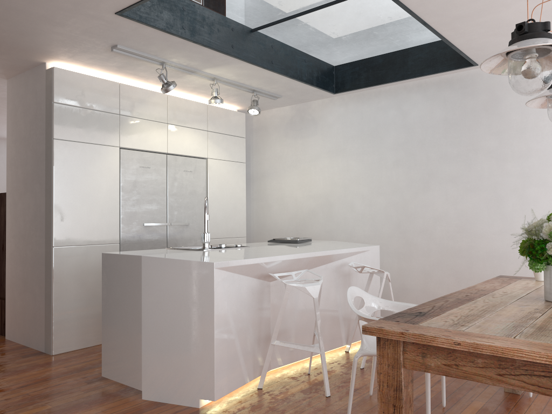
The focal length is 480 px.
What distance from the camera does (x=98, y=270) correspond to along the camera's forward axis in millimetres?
4348

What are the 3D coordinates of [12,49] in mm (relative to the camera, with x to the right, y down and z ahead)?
(-2111, -1264, 3833)

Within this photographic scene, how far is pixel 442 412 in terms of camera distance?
277 cm

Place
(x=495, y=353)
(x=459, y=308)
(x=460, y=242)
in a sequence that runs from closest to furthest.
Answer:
(x=495, y=353) → (x=459, y=308) → (x=460, y=242)

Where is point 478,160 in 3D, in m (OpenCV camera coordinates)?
(1.87, -0.43, 4.42)

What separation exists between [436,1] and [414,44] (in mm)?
1631

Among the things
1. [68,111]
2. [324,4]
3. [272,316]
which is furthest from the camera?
[68,111]

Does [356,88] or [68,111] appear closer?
[68,111]

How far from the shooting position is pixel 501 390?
3.11 meters

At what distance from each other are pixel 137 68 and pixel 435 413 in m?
3.64

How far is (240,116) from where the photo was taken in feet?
19.2

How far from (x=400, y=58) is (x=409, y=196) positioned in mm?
1380

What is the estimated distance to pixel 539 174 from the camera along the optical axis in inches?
161

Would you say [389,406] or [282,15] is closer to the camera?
[389,406]

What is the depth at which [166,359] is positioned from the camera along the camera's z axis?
2949 millimetres

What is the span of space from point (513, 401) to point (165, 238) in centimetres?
341

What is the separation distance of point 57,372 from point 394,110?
388 centimetres

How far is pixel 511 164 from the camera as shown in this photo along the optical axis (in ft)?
13.9

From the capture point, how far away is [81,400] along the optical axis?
3.00 m

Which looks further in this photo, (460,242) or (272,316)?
(460,242)

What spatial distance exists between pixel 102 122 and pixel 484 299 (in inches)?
141

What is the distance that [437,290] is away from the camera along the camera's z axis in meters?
4.64

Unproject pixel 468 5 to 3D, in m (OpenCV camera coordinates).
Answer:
(1.26, -1.31, 3.11)
